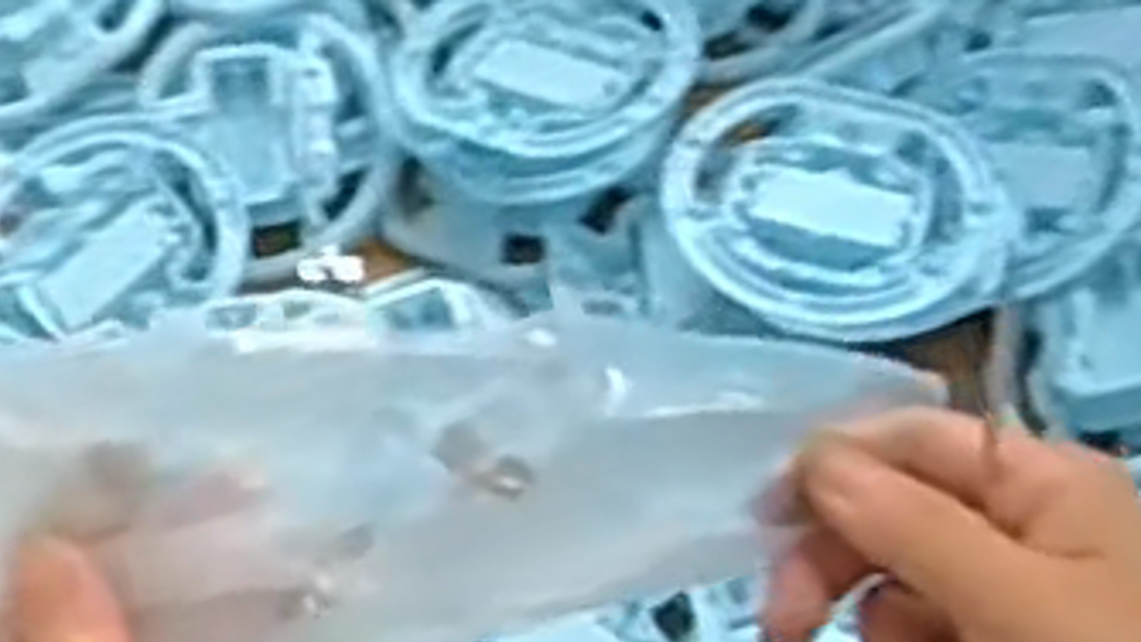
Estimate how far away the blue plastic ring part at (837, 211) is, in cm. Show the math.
Opposite edges: (656, 211), (1016, 211)
Real size ≈ 11.9 cm
Size in pixels = 1016 - 656 = 360 px
Focal length ≈ 1950 px
Depth = focal length · real size / size in pixels = 1950 · 11.9 / 360 = 64.5 cm
